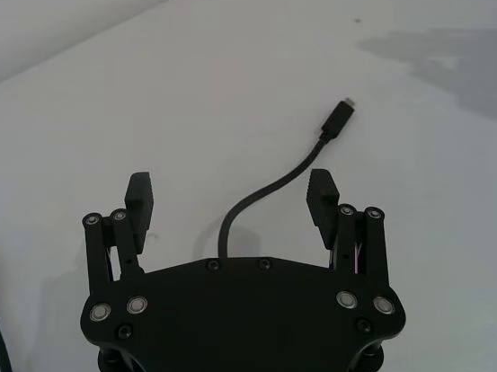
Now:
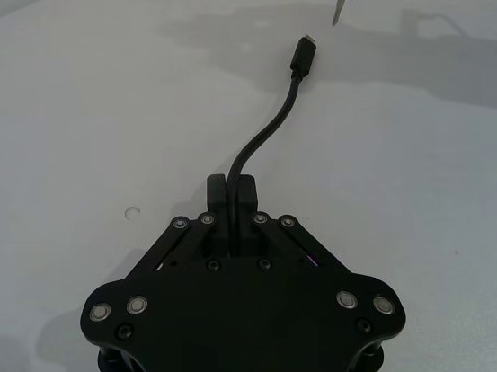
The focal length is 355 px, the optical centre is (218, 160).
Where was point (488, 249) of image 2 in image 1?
[455, 273]
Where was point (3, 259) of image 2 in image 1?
[40, 281]
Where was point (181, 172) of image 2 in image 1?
[192, 205]
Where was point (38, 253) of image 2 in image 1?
[70, 276]
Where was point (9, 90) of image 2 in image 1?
[42, 130]
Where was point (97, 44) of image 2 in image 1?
[118, 88]
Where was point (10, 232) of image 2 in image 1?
[46, 257]
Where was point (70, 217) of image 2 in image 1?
hidden
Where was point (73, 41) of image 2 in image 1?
[97, 85]
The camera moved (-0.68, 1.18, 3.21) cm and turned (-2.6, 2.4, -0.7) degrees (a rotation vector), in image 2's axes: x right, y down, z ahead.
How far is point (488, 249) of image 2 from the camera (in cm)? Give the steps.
In image 1: (455, 273)
Lens distortion: small
With the camera's turn undone = (455, 273) rotated by (2.6, -2.4, 0.7) degrees = (430, 255)
Shift in x = 430 - 488 = -58 px
Pixels from centre = 430 - 218 = 212 px
Depth = (focal length * move right - pixels from centre * move ahead) / shift = (355 * (-0.68) - 212 * 3.21) / (-58) = (-241.4 - 680.52) / (-58) = -921.92 / (-58) = 15.9 cm
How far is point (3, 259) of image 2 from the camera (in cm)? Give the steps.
In image 1: (40, 281)
Lens distortion: small
With the camera's turn undone = (40, 281) rotated by (2.6, -2.4, 0.7) degrees = (22, 263)
Shift in x = 22 - 3 = 19 px
Pixels from centre = 22 - 218 = -196 px
Depth = (focal length * move right - pixels from centre * move ahead) / shift = (355 * (-0.68) - (-196) * 3.21) / 19 = (-241.4 - (-629.16)) / 19 = 387.76 / 19 = 20.4 cm
